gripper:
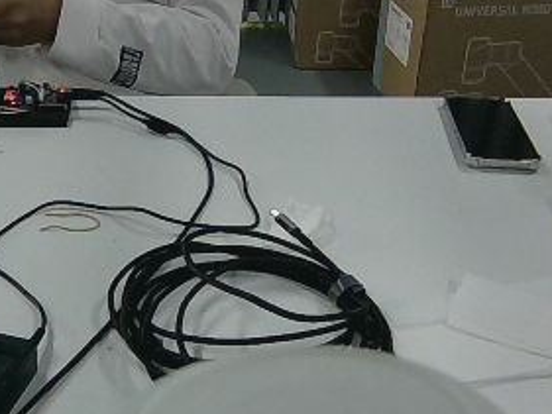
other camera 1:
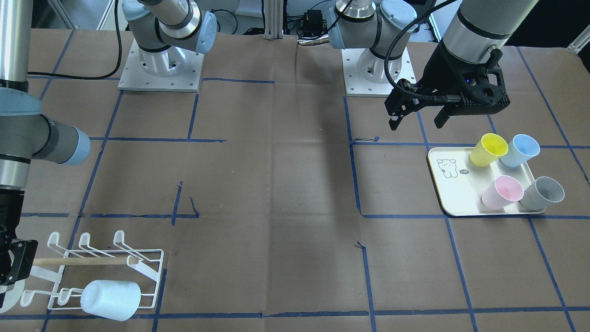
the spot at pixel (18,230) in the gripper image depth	825 millimeters.
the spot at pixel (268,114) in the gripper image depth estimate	1058 millimeters.
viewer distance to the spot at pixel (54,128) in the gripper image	999 millimeters.
